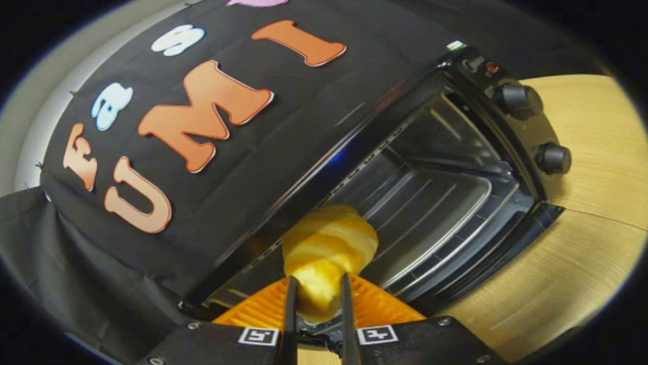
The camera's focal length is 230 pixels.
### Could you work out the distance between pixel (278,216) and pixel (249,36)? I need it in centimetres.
69.6 cm

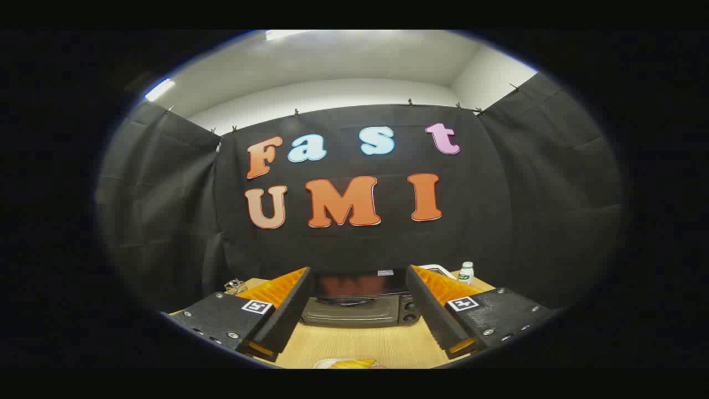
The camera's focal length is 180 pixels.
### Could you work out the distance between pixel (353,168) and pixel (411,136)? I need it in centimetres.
39.9 cm

